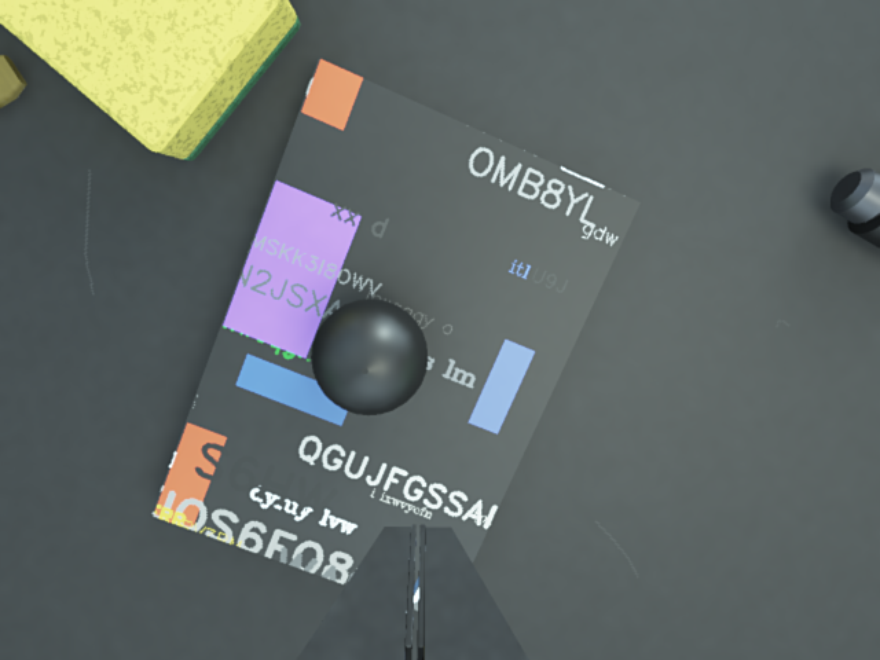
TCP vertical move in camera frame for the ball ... up
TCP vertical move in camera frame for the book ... up
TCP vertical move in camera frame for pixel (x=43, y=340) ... up
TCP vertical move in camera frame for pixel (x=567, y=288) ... up
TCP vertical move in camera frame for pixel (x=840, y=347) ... up
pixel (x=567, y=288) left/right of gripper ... right
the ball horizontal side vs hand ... left
